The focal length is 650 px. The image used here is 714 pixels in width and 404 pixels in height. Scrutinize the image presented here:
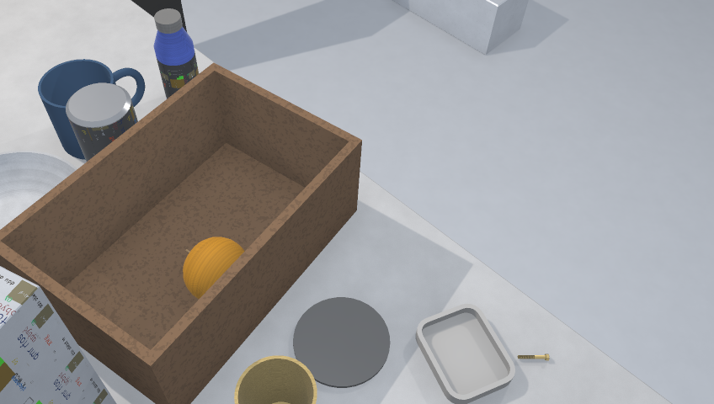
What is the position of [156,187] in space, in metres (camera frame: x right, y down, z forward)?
(-0.226, -0.017, 0.736)

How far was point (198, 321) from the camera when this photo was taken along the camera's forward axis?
547 mm

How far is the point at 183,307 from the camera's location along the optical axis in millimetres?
675

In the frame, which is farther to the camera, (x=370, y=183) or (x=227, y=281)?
(x=370, y=183)

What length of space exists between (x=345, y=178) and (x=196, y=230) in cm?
18.4

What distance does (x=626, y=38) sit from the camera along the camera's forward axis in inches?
96.00

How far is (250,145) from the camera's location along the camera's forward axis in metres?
0.79

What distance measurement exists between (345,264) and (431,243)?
0.10 m

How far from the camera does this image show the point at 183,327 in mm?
533

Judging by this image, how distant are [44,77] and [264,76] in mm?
1491

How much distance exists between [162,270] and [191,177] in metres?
0.13

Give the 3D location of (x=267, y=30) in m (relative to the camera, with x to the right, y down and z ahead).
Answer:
(-0.324, -0.619, 2.366)

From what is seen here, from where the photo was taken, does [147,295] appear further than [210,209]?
No

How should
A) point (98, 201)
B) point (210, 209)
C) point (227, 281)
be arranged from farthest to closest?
point (210, 209) > point (98, 201) > point (227, 281)

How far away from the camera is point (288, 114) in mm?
700

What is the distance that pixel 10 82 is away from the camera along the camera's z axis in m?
0.87

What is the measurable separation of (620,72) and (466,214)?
892mm

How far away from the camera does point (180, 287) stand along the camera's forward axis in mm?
689

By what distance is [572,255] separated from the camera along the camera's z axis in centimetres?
182.5

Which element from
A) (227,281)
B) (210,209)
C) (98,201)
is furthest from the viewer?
(210,209)

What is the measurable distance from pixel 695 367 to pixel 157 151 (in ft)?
4.87

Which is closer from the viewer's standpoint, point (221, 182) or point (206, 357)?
point (206, 357)

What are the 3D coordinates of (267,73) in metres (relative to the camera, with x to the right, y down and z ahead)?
(-0.305, -0.436, 2.226)
